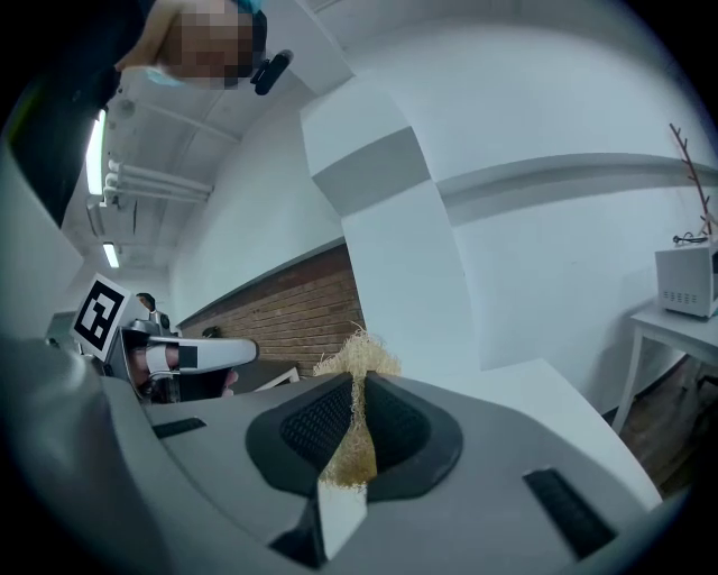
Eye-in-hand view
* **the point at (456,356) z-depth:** 534 millimetres.
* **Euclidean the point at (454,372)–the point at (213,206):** 2492 millimetres.
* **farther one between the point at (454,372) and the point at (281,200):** The point at (281,200).
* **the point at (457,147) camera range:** 498 millimetres.
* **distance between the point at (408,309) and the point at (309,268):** 689 millimetres.
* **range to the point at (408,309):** 603 millimetres.
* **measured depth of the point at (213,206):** 1434 millimetres.
